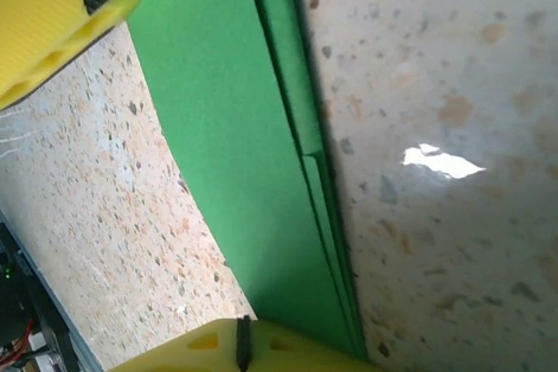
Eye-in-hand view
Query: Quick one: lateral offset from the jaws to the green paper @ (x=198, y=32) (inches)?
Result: Left: 0.3 inches.
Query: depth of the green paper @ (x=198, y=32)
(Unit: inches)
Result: 2.9 inches.
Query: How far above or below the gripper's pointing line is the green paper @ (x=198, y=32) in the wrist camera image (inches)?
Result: Up: 2.4 inches.
